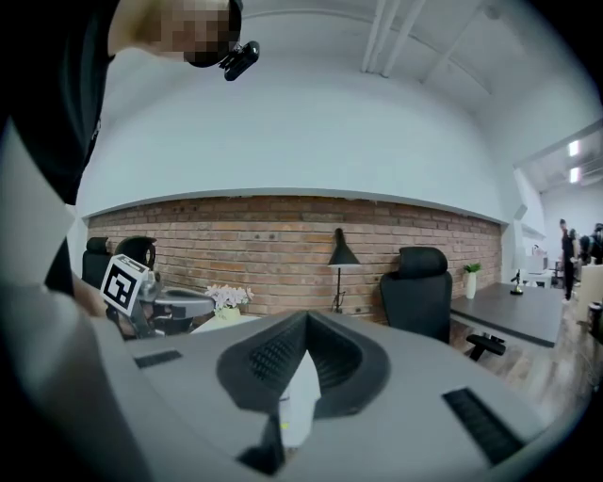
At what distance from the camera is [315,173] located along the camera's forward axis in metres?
0.682

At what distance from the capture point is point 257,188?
678 millimetres

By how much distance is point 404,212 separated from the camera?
830 mm

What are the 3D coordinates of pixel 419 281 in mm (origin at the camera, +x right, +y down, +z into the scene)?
(660, 245, 674)

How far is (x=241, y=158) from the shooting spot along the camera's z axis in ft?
2.222

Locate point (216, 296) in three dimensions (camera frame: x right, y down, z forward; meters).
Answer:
(-0.419, 0.265, 0.578)

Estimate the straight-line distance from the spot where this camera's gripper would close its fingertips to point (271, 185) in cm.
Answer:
66.7

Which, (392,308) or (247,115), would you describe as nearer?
(392,308)

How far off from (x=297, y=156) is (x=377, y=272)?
80.1 centimetres

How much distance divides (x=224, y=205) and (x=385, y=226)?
3.307ft

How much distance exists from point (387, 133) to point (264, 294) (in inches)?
50.30

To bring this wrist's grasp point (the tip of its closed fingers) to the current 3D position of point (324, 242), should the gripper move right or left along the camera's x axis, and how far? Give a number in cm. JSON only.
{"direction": "right", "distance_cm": 11.5}

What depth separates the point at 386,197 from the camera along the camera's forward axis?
721 mm

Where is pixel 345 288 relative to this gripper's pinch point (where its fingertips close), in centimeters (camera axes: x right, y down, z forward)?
(23.5, 22.8, 66.8)

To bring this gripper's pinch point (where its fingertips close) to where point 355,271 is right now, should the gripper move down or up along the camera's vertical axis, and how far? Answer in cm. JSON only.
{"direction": "down", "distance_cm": 13.2}

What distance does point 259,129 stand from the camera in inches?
27.47

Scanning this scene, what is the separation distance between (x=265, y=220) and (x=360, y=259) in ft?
1.953

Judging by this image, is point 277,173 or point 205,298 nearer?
point 205,298

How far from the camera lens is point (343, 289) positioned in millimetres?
774

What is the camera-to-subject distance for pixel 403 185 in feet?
2.291

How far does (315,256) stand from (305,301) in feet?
0.859

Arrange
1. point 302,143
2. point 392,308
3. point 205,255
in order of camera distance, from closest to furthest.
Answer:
point 392,308 → point 302,143 → point 205,255

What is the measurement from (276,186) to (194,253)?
2.184ft

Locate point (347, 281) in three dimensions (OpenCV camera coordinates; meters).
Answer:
(0.239, 0.243, 0.779)

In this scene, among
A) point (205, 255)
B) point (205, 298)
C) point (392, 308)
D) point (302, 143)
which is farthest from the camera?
point (205, 255)

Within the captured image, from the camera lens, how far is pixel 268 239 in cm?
78.6

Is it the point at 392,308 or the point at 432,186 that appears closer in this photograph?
the point at 392,308
